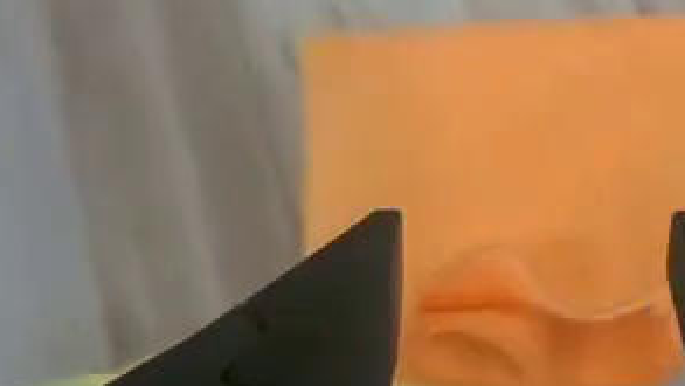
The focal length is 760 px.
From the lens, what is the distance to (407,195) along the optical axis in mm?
308

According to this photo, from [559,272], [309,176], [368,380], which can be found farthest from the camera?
[309,176]

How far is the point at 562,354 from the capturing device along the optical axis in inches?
10.73

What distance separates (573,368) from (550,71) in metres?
0.123

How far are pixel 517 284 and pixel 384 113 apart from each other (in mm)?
93

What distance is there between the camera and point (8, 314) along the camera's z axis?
12.42 inches

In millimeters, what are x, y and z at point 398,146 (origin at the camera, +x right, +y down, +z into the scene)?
(24, -20, 316)

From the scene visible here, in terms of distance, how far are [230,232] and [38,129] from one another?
0.090 metres

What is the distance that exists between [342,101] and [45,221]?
12.5cm

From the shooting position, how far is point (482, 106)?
31.5 centimetres

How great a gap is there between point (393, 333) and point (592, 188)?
222mm

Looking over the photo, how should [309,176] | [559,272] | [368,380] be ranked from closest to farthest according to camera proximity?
[368,380]
[559,272]
[309,176]

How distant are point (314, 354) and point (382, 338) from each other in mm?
25

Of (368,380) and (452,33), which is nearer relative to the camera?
(368,380)

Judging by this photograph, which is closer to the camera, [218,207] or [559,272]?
[559,272]

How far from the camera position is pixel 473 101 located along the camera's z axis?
0.316 metres

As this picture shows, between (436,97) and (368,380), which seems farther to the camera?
(436,97)

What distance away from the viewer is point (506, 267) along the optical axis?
277 millimetres

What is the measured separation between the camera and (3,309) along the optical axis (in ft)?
1.037

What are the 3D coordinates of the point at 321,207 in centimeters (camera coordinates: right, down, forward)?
(-0.7, 0.5, 31.4)

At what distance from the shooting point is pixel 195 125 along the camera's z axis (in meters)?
0.327

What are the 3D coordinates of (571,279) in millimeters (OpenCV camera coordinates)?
(89, 34, 289)

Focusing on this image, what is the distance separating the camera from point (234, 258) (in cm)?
31.5
